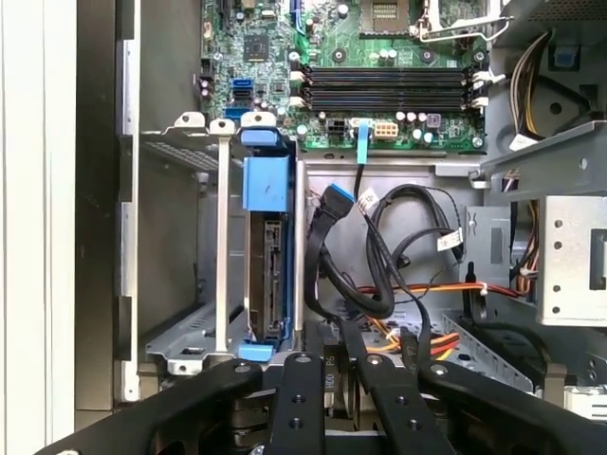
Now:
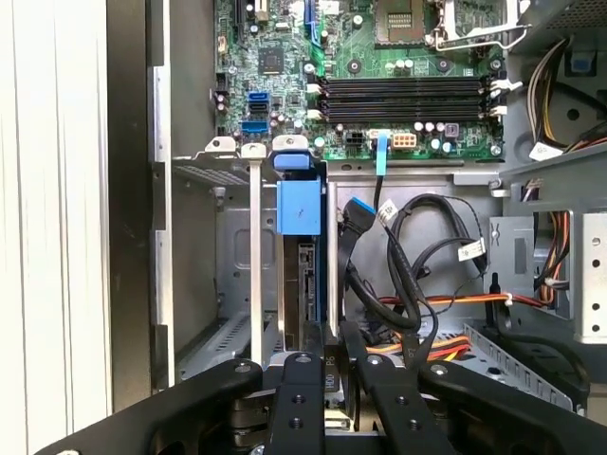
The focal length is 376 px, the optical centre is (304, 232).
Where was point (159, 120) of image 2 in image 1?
[128, 93]
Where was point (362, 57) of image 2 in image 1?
[347, 46]
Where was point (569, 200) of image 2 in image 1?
[543, 188]
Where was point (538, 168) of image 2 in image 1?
[515, 157]
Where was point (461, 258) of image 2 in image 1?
[440, 248]
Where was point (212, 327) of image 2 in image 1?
[189, 310]
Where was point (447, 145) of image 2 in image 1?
[428, 135]
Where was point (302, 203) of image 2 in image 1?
[268, 179]
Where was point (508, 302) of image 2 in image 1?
[483, 292]
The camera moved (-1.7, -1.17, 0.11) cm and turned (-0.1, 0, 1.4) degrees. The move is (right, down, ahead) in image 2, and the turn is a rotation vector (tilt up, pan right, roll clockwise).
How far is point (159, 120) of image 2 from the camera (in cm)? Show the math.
In image 1: (128, 93)
Lens distortion: small
With the camera's turn undone = (128, 93) rotated by (0.1, 0, -1.4) degrees = (125, 97)
Parallax in x = 125 - 159 = -34 px
Pixels from centre = 125 - 304 = -179 px
Depth = (focal length × move right - pixels from centre × move ahead) / parallax = (376 × (-1.7) - (-179) × 0.11) / (-34) = (-639.2 - (-19.69)) / (-34) = -619.51 / (-34) = 18.2 cm
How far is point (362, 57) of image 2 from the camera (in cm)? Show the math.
In image 1: (347, 46)
Lens distortion: small
With the camera's turn undone = (347, 46) rotated by (0.1, 0, -1.4) degrees = (342, 44)
Parallax in x = 342 - 362 = -20 px
Pixels from centre = 342 - 304 = 38 px
Depth = (focal length × move right - pixels from centre × move ahead) / parallax = (376 × (-1.7) - 38 × 0.11) / (-20) = (-639.2 - 4.18) / (-20) = -643.38 / (-20) = 32.2 cm
